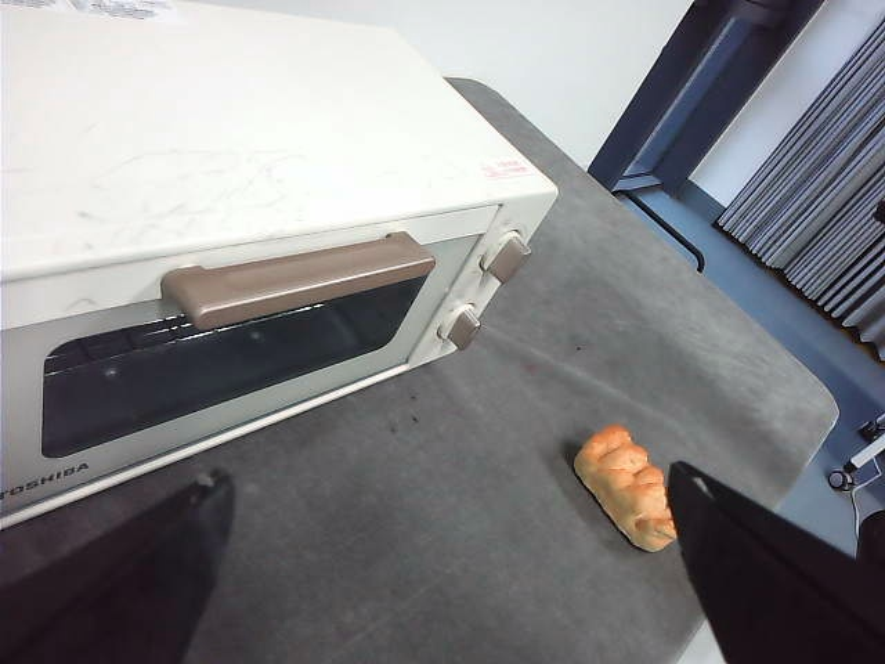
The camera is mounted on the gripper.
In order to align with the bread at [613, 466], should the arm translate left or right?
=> right
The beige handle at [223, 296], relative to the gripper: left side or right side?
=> left
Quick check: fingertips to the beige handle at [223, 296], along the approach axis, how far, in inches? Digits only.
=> 5.4
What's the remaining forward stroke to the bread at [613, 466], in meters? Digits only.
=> 0.342
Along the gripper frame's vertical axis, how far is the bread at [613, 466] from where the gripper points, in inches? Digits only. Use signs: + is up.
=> -8.4
